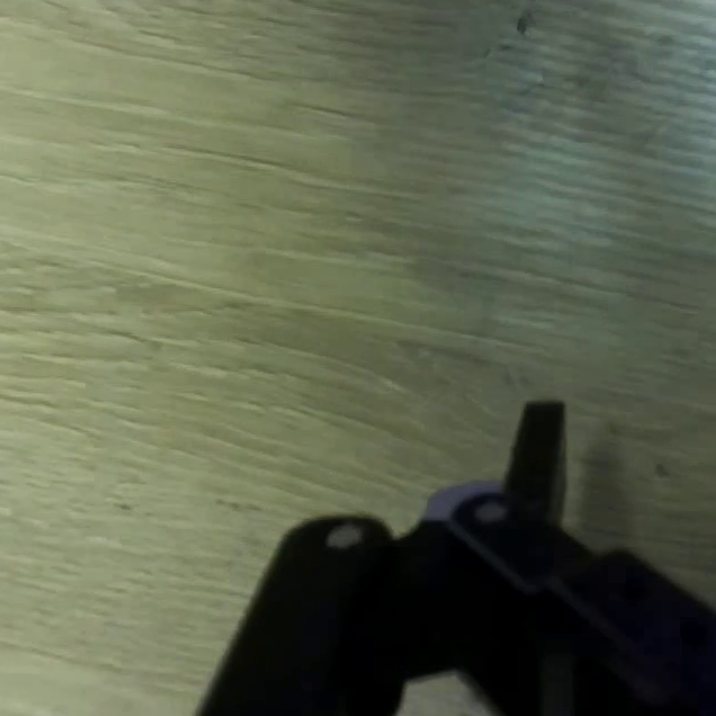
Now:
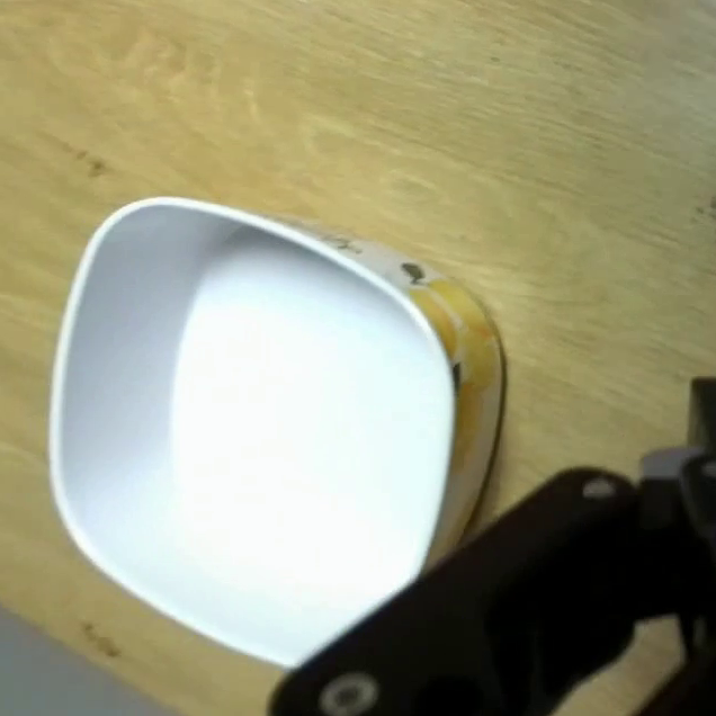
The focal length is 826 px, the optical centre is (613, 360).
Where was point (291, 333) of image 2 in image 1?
out of view
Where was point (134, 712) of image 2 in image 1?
out of view
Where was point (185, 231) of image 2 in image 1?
out of view
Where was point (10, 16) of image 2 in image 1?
out of view
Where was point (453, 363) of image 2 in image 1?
out of view
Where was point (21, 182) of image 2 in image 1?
out of view
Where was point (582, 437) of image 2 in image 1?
out of view
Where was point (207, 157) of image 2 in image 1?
out of view
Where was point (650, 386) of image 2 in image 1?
out of view
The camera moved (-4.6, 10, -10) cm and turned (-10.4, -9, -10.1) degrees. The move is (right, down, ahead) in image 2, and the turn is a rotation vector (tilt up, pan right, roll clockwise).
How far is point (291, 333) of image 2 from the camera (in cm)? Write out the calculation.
Match in image 1: out of view, so can't triangulate
Depth by eye ≈ 37.7 cm
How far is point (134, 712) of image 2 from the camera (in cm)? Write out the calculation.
Match in image 1: out of view, so can't triangulate
Depth by eye ≈ 47.0 cm
